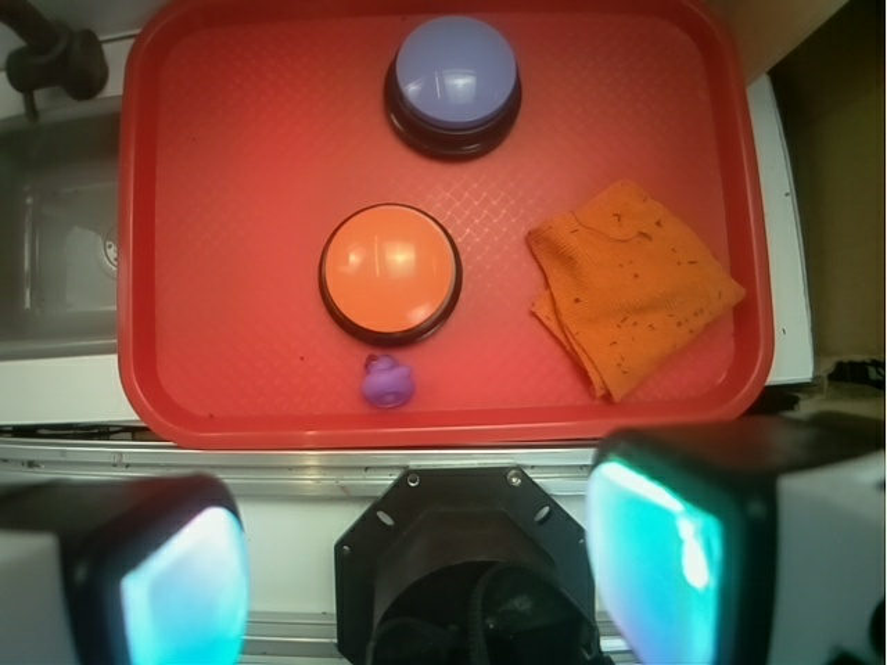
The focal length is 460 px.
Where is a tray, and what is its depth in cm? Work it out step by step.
Pixel: (154, 248)
Endpoints: (119, 225), (762, 225)
Apparent span = 762 - 119 = 643 px
Physical span ≈ 41.0 cm
Distance from the camera = focal length · physical span / apparent span = 460 · 41.0 / 643 = 29.3 cm
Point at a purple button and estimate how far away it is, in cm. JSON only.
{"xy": [456, 76], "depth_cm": 26.1}
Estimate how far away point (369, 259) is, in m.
0.26
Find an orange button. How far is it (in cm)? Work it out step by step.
Pixel: (390, 272)
Endpoints: (320, 275), (462, 275)
Apparent span = 462 - 320 = 142 px
Physical span ≈ 8.0 cm
Distance from the camera = focal length · physical span / apparent span = 460 · 8.0 / 142 = 25.9 cm
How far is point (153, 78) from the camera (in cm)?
28.5
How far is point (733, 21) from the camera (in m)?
0.28
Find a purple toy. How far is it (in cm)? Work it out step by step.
Pixel: (387, 384)
Endpoints: (388, 355), (388, 408)
Apparent span = 408 - 355 = 53 px
Physical span ≈ 3.1 cm
Distance from the camera = focal length · physical span / apparent span = 460 · 3.1 / 53 = 26.9 cm
